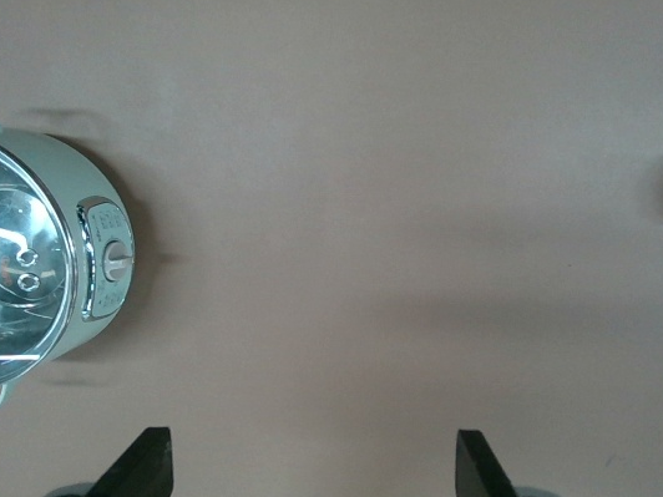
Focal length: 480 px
Estimate depth: the point at (236, 284). [centimeters] Just the number.
Answer:
56.5
The point at (29, 25) from the point at (429, 59), distance in centimeters? Just the number.
Answer:
42.9
how about the point at (429, 59), is it farther than 92 cm from the camera
(yes/no)
Answer:
no
